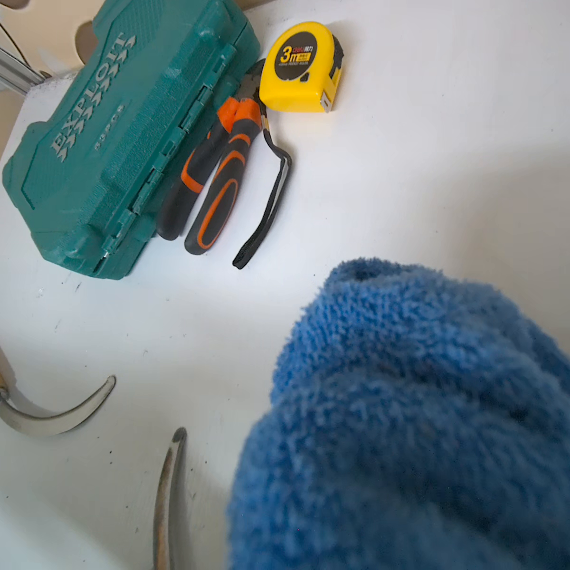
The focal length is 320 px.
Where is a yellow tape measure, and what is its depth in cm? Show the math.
Pixel: (301, 74)
Opposite edges: (265, 61), (341, 74)
Apparent size = √((341 - 265)² + (74 - 61)²) = 77 px
Physical size ≈ 5.8 cm
Depth = focal length · physical size / apparent size = 320 · 5.8 / 77 = 24.1 cm
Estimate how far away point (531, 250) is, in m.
0.16
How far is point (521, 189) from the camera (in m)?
0.17
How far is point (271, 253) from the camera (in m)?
0.23
